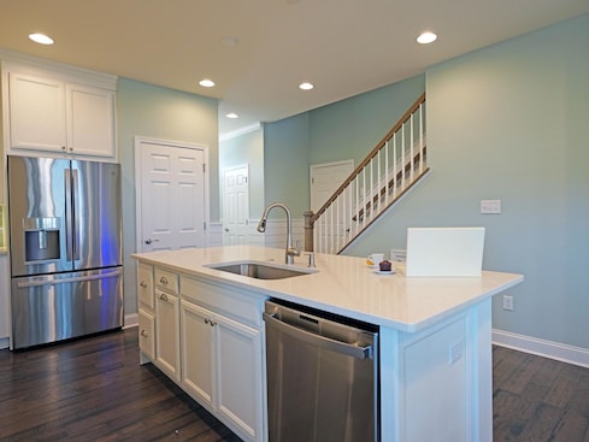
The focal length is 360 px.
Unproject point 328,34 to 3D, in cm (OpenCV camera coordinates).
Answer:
(29, -160, 302)

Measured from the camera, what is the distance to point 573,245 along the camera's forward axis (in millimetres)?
2795

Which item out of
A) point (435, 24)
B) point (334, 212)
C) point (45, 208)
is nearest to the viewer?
point (435, 24)

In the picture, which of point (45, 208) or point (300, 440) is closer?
point (300, 440)

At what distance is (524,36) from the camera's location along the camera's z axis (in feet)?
9.80

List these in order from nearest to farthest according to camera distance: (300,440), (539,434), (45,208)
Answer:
(300,440), (539,434), (45,208)

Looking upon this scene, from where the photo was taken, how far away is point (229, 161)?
23.7 feet

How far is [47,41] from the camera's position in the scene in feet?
10.2

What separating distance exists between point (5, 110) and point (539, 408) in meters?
4.80

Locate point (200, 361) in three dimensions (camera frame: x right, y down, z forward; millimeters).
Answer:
(-548, 826, 2139)

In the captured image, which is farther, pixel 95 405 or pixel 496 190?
pixel 496 190

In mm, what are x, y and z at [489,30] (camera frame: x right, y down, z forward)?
(1650, -1607, 2917)

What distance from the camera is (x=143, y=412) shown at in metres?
2.27

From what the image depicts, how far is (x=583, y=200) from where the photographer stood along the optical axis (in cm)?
273

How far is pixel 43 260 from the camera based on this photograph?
3.43 m

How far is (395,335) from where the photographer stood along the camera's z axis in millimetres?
1159

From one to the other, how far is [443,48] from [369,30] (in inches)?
32.7

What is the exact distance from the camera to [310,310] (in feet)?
4.94

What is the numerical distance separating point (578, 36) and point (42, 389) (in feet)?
15.8

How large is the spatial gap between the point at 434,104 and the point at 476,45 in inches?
25.5

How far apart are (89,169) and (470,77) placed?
151 inches

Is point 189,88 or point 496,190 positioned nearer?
point 496,190

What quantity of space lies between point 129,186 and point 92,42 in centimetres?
149
